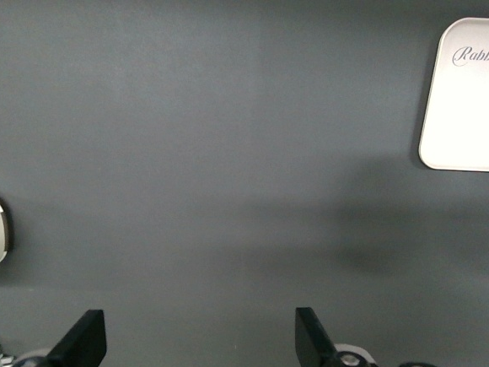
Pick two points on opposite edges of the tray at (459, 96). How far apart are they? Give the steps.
Physical size ~ 22.0 cm
Edges: (453, 23), (453, 170)
Apparent size = 170 - 23 = 147 px
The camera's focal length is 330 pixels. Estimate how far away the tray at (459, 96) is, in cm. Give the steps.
Distance = focal length * physical size / apparent size = 330 * 22.0 / 147 = 49.4 cm
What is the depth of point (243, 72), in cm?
49.7
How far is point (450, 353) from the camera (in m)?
0.623
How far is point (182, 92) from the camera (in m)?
0.504
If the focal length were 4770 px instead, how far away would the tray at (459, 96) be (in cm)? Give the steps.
Distance = focal length * physical size / apparent size = 4770 * 22.0 / 147 = 713.9 cm
